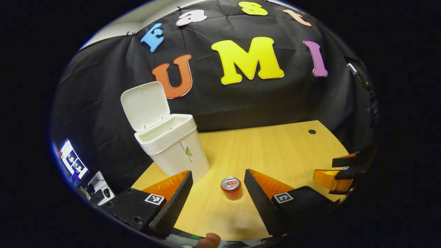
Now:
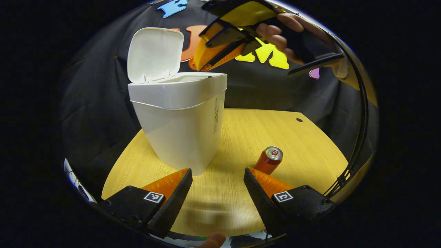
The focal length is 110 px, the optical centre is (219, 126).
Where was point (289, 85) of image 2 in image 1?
[292, 94]
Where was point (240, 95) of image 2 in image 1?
[242, 115]
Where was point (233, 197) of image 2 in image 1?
[204, 208]
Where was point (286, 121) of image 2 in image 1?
[294, 136]
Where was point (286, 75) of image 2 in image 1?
[284, 85]
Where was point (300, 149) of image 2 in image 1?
[299, 171]
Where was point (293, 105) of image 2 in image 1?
[306, 114]
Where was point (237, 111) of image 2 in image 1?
[242, 132]
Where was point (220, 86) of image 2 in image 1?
[182, 133]
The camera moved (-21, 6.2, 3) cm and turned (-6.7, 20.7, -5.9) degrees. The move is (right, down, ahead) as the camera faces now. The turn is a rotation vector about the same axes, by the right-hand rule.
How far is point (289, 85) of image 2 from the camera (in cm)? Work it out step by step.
Same point in image 1: (292, 94)
Lens distortion: too large to triangulate
Depth by eye ≈ 54.6 cm
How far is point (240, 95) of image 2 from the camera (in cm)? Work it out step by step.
Same point in image 1: (242, 115)
Lens distortion: too large to triangulate
Depth by eye ≈ 58.7 cm
